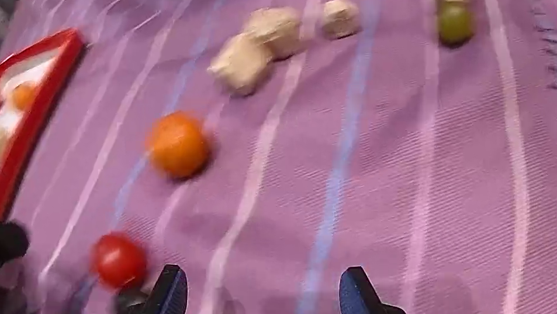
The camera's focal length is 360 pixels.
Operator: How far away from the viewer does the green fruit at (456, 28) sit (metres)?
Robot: Approximately 0.175 m.
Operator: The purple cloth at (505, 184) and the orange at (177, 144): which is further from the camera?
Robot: Farther: the orange
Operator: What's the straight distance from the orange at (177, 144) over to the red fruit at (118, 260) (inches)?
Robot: Roughly 2.7 in.
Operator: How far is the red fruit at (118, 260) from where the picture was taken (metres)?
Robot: Around 0.168 m.
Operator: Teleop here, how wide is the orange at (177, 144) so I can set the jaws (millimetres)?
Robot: Maybe 36 mm.
